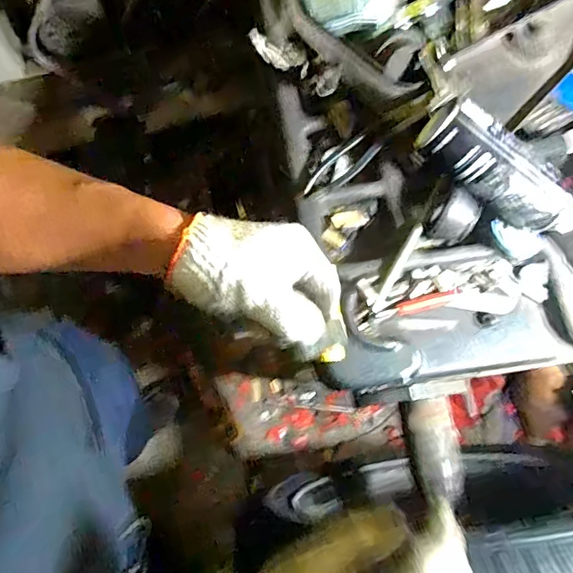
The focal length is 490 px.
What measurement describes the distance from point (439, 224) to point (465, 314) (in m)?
0.111

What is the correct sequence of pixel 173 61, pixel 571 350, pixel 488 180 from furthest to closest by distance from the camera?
pixel 173 61
pixel 571 350
pixel 488 180

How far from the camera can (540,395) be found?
1.247 meters

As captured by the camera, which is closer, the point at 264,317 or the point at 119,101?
the point at 264,317

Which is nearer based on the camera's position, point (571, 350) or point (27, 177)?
point (27, 177)

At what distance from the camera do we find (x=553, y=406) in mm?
1225

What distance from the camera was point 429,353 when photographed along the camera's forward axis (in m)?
0.567

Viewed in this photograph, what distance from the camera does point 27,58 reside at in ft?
3.145

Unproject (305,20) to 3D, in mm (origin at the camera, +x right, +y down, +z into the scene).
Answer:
(24, -344, 617)

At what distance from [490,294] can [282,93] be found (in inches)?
13.47

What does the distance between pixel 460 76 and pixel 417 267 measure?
0.764 feet

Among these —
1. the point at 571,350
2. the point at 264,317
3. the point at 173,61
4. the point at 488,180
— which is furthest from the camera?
the point at 173,61

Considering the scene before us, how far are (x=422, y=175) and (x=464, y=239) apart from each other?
0.098 metres

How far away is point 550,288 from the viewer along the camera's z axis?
22.51 inches

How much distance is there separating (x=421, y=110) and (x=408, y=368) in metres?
0.292

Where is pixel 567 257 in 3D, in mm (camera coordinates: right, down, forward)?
(320, -35, 580)

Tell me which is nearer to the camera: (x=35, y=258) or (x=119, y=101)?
(x=35, y=258)

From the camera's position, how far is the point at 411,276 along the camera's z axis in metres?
0.565

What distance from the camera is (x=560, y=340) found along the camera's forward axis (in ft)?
1.856

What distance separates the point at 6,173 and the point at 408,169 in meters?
0.457

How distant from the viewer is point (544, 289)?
0.574 m

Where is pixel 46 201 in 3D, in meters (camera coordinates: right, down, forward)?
(-0.163, -0.058, 0.321)

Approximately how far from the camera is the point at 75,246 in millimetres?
328
